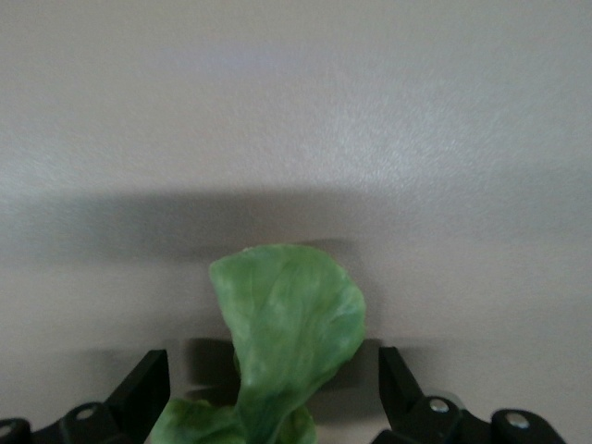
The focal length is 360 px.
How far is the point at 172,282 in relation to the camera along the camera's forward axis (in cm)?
15.1

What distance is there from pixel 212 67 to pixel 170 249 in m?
0.076

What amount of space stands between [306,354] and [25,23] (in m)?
0.168

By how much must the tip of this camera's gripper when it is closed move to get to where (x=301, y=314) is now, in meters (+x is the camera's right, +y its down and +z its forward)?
(0.012, -0.028, -0.039)

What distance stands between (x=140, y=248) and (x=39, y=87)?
7.6 cm

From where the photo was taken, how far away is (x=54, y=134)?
146 mm

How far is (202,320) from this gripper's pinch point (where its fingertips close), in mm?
37

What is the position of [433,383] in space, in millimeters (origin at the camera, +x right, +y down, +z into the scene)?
(58, 69, 152)

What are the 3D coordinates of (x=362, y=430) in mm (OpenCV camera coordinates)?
(28, 91, 155)

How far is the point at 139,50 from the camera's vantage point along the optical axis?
5.55 inches

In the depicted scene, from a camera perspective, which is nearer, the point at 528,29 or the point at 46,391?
the point at 528,29

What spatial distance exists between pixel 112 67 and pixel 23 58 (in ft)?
0.118

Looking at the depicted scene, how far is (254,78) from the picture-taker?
14.1 centimetres

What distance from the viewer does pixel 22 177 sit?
14.8 centimetres

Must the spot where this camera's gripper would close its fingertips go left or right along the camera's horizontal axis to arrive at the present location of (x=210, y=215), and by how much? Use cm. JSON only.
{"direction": "left", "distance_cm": 2.5}

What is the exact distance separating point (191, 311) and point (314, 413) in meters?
0.070

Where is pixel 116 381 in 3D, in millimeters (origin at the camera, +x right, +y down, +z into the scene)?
(-80, 70, 156)

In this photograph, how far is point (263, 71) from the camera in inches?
5.54

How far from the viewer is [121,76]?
0.142 meters

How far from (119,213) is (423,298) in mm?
131

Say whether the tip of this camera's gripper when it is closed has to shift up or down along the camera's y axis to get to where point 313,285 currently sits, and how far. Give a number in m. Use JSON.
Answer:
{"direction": "up", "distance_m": 0.038}

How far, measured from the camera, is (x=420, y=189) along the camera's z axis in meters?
0.144

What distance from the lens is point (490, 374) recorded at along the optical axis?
0.495 feet
